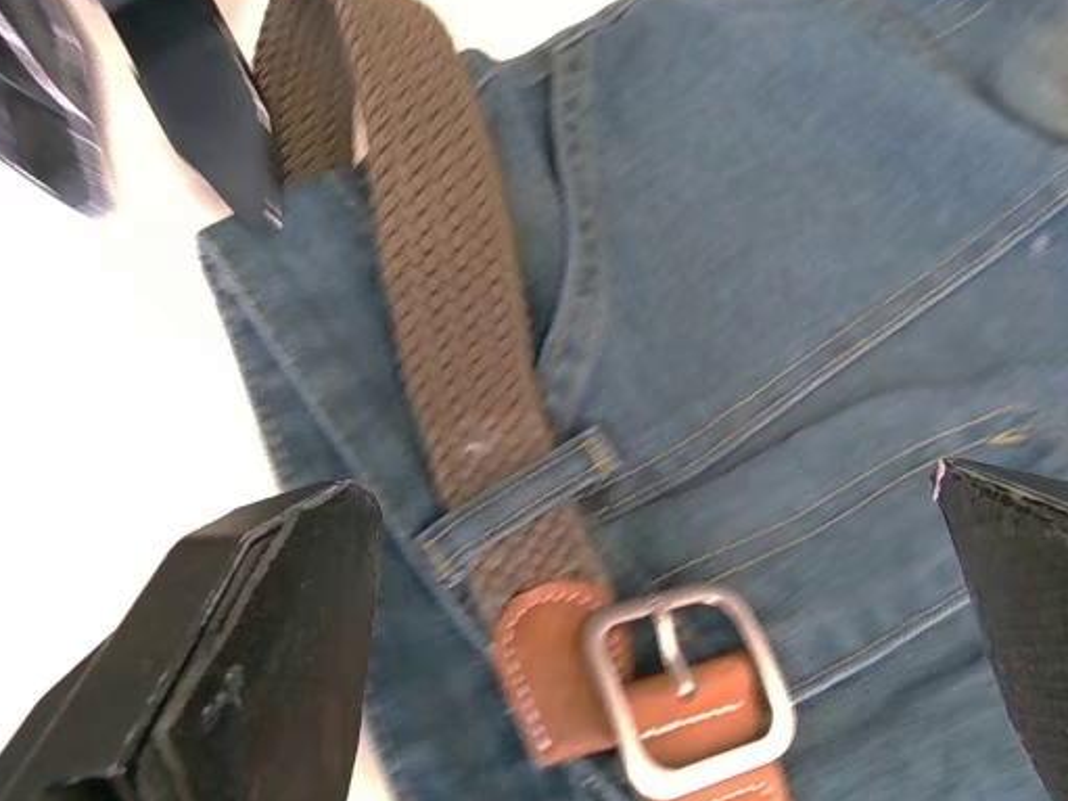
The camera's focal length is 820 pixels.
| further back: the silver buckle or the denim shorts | the denim shorts |
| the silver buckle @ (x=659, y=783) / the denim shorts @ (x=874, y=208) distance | 17 centimeters |
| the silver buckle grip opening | 3 centimeters |
